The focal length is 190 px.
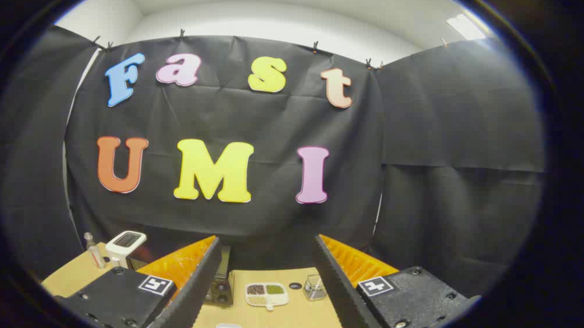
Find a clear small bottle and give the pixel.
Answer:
[94, 251]

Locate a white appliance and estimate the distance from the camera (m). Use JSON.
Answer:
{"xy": [126, 243], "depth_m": 0.442}

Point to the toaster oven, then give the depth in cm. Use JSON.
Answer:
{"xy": [222, 283], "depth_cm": 39.3}

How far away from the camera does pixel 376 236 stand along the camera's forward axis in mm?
927

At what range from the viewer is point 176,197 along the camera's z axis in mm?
711

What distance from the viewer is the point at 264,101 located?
0.846m

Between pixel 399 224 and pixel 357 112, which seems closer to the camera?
pixel 399 224

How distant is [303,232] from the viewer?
0.868m

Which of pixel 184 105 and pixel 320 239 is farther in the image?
pixel 184 105

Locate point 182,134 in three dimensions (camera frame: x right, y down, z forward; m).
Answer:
(-0.492, -0.156, 0.735)

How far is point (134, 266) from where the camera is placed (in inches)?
12.75

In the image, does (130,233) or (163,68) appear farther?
(163,68)

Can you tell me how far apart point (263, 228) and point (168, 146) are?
619mm

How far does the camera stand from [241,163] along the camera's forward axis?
2.684ft

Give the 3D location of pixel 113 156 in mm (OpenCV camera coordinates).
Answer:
(-862, -46, 592)

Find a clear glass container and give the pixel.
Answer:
(316, 287)

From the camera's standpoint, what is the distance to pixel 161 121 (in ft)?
2.280

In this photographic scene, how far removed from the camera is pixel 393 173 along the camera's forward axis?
91.1 centimetres

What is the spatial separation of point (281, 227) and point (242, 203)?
0.225 meters

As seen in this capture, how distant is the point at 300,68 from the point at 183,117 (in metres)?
0.689

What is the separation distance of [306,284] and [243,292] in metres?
0.252

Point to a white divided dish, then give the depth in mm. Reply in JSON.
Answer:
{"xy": [267, 294], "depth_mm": 531}

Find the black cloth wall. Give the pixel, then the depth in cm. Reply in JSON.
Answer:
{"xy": [242, 123], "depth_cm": 82.2}
